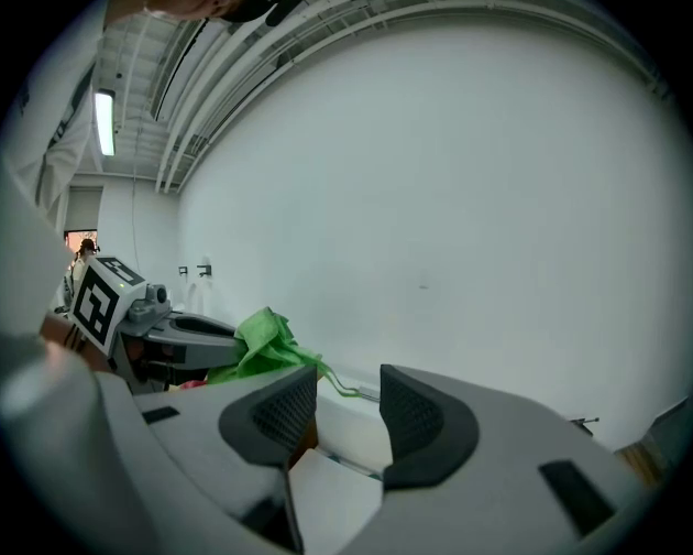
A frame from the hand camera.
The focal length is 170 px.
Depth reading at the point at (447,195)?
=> ~44.4 centimeters
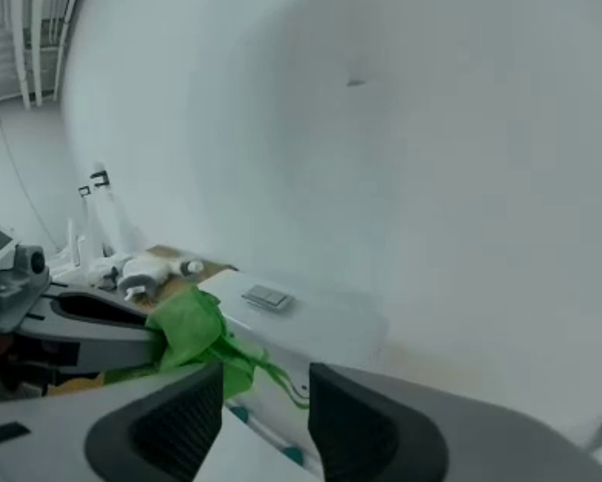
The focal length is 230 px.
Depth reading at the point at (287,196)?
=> ~47.2 centimeters
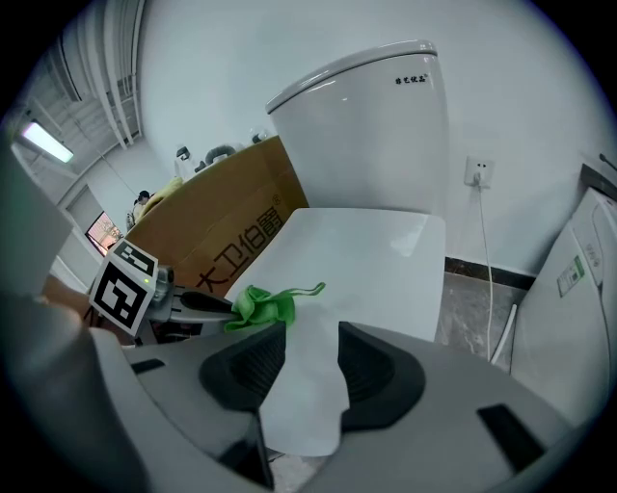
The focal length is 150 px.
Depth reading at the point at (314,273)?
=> ~25.2 centimeters
